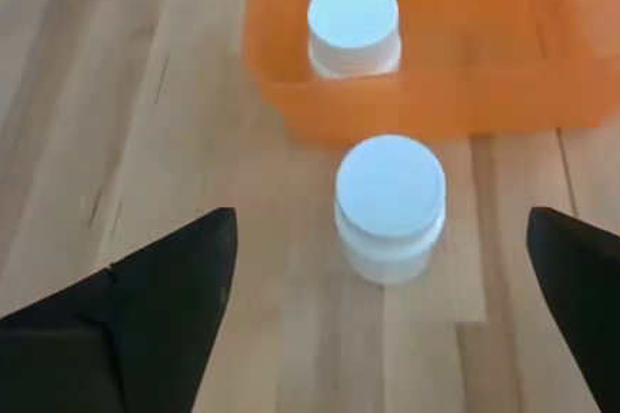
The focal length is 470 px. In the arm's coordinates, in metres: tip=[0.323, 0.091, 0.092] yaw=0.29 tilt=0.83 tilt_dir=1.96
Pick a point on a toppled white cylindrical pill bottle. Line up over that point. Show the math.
Toppled white cylindrical pill bottle: pixel (389, 205)
Where the gripper would land: (401, 305)
Gap right in the picture: about -0.002 m
Gap up in the picture: about 0.020 m
Picture right, in the arm's axes = (cos(yaw), sin(yaw)) = (cos(0.29), sin(0.29)) = (0.958, 0.286)
Picture up, in the arm's axes = (-sin(yaw), cos(yaw)) = (-0.286, 0.958)
Move = gap right * picture right + gap up * picture up = -0.002 * (0.958, 0.286) + 0.020 * (-0.286, 0.958) = (-0.008, 0.019) m
Goal = tip + move = (0.323, 0.091) + (-0.008, 0.019) = (0.315, 0.110) m
Distance to move = sqrt((-0.008)^2 + 0.019^2) = 0.021 m
Lined up to begin with (within 0.02 m)? 0.021 >= 0.02, so no
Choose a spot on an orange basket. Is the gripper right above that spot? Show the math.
Orange basket: pixel (560, 13)
Where the gripper would land: (401, 305)
Gap right in the picture: about 0.099 m
Gap up in the picture: about 0.159 m
Picture right, in the arm's axes = (cos(yaw), sin(yaw)) = (cos(0.29), sin(0.29)) = (0.958, 0.286)
Picture up, in the arm's axes = (-sin(yaw), cos(yaw)) = (-0.286, 0.958)
Move = gap right * picture right + gap up * picture up = 0.099 * (0.958, 0.286) + 0.159 * (-0.286, 0.958) = (0.049, 0.181) m
Goal = tip + move = (0.323, 0.091) + (0.049, 0.181) = (0.372, 0.272) m
Distance to move = sqrt(0.049^2 + 0.181^2) = 0.188 m
Lined up (within 0.02 m)? 0.188 >= 0.02, so no
